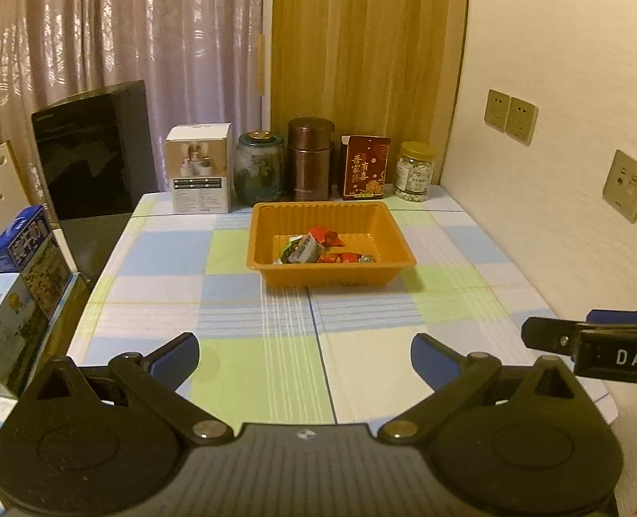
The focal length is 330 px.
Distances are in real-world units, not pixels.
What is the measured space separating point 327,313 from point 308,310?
0.101 ft

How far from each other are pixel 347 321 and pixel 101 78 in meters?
1.631

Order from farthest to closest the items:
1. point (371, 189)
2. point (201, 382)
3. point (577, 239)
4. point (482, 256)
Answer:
point (371, 189)
point (482, 256)
point (577, 239)
point (201, 382)

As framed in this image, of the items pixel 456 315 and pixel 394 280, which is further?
pixel 394 280

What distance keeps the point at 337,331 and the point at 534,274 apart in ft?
1.471

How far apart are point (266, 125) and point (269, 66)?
159 millimetres

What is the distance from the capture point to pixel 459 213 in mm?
809

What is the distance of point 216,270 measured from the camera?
0.568 metres

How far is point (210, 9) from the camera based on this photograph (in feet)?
3.635

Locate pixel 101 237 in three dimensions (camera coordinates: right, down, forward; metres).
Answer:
(-0.709, -0.068, 0.899)

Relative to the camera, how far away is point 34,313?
25.09 inches

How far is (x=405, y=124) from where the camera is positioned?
31.81 inches

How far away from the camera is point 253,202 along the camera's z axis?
2.452ft

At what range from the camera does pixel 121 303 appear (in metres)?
0.474

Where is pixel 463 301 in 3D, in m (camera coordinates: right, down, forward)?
(0.260, 0.077, 0.542)

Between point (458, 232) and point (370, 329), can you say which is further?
point (458, 232)

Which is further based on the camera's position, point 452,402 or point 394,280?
point 394,280

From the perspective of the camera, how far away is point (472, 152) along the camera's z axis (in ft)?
2.496

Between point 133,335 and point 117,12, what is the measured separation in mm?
1581

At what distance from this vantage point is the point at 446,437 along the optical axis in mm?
56

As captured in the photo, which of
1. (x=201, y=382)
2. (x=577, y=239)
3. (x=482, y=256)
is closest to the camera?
(x=201, y=382)

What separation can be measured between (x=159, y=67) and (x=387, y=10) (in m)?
1.169

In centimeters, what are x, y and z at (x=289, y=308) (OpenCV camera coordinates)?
(-4.5, 8.0, 51.3)
